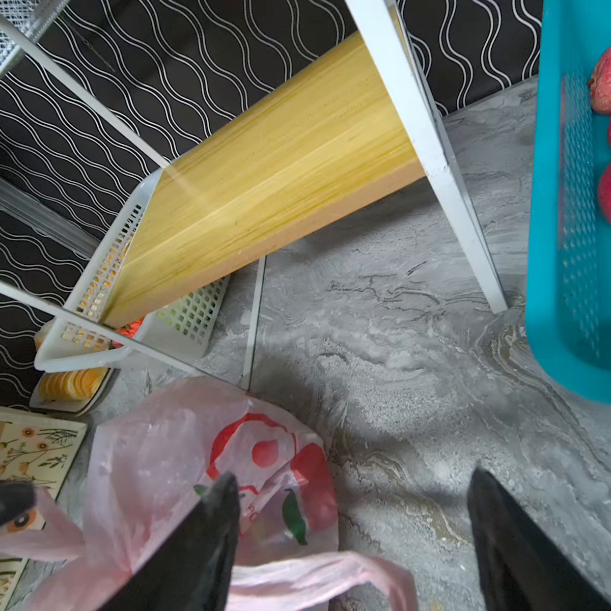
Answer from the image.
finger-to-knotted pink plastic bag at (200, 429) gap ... 175 mm.
